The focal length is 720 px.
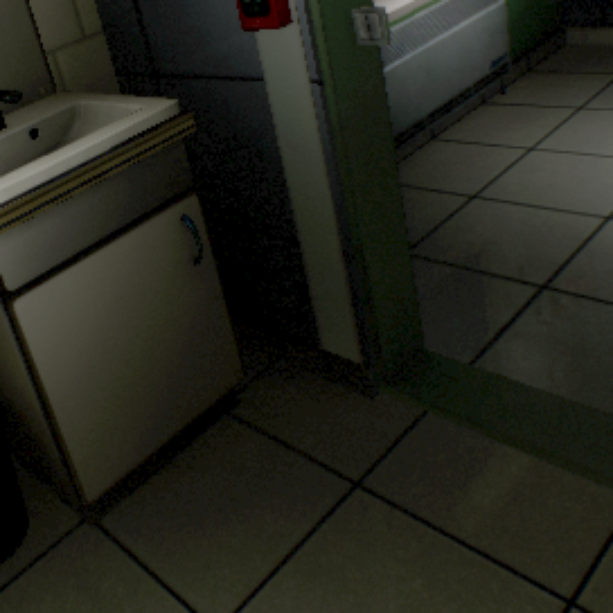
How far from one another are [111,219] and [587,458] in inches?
48.6

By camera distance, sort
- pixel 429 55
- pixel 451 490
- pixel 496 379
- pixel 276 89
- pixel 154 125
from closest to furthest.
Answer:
pixel 154 125
pixel 276 89
pixel 451 490
pixel 496 379
pixel 429 55

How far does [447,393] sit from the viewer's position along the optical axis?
2.18 m

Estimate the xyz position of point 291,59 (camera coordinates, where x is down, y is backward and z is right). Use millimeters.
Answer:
(-608, -1727, -36)

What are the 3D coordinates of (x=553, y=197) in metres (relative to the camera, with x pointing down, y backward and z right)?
(-0.46, -3.06, 0.93)

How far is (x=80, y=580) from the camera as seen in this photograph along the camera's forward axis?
1831 mm

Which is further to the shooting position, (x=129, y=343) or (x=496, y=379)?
(x=496, y=379)

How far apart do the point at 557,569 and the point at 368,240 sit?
0.81m

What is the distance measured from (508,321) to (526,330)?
0.21 feet

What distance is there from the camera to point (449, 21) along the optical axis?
137 inches

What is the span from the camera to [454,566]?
1.78m

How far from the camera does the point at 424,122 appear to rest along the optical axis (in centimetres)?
344

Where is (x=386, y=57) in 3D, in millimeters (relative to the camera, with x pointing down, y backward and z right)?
(-1101, -3166, 341)

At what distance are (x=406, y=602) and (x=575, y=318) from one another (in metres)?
1.09

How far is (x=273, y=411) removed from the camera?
224cm

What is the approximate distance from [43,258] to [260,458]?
860mm

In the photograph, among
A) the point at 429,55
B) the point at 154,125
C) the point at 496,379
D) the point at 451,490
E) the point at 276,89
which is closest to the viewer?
the point at 154,125

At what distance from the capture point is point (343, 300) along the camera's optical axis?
2.10m

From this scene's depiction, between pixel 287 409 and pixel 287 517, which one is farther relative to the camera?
pixel 287 409

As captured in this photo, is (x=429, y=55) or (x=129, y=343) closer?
(x=129, y=343)

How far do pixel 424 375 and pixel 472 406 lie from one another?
172mm

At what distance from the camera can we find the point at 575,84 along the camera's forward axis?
13.2 feet

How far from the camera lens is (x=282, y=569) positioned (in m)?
1.81
